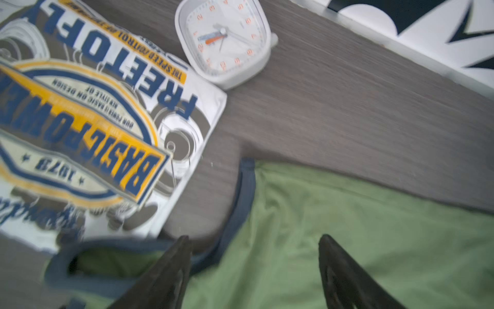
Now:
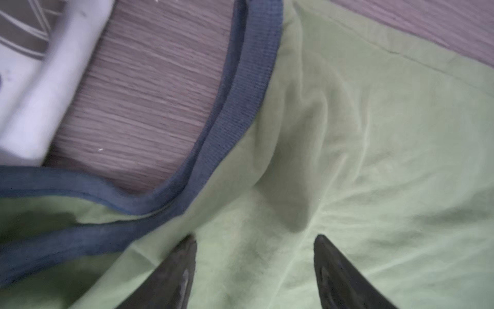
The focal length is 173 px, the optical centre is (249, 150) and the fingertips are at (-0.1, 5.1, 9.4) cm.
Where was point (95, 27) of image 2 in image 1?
[187, 178]
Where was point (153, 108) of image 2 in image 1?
[205, 209]
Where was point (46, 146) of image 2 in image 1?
[159, 231]
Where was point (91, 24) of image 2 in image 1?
[187, 178]
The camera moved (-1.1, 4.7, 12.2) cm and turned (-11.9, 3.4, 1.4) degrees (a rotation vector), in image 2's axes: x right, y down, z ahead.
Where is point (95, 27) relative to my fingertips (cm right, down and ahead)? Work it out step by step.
Same point in image 1: (187, 178)
Lens distortion: small, but non-square pixels can throw off triangulation
Depth by eye ≈ 8.4 cm
Right of the camera ≈ -7.5 cm
Down from the camera ≈ -5.6 cm
Offset = (right, down, depth) − fingertips = (-7.5, -5.6, 8.4) − (-0.1, 5.1, 9.4) = (-7.4, -10.7, -1.0) cm
Between the fingers? no
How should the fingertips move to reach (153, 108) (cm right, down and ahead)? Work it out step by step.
Same point in image 1: (205, 209)
Lens distortion: small, but non-square pixels can throw off triangulation
Depth by eye ≈ 9.9 cm
Right of the camera = (x − centre x) × depth ÷ focal length = (153 − 249) × 9.9 ÷ 173 = -5.5 cm
Down from the camera = (y − centre y) × depth ÷ focal length = (108 − 150) × 9.9 ÷ 173 = -2.4 cm
Offset = (right, down, depth) − fingertips = (-5.5, -2.4, 9.9) − (-0.1, 5.1, 9.4) = (-5.4, -7.5, 0.5) cm
Between the fingers? no
